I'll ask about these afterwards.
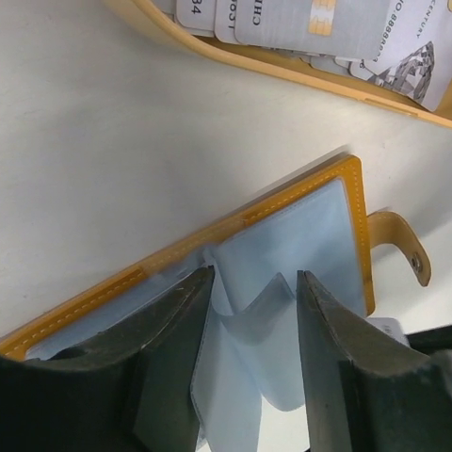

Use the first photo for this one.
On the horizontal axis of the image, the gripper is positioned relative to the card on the left.
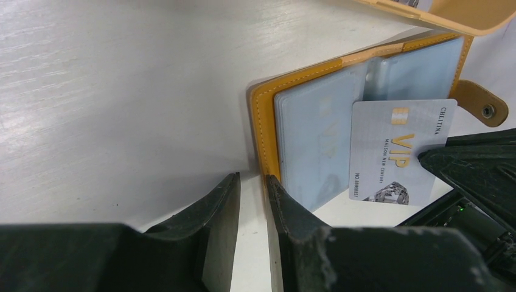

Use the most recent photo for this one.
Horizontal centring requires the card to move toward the left.
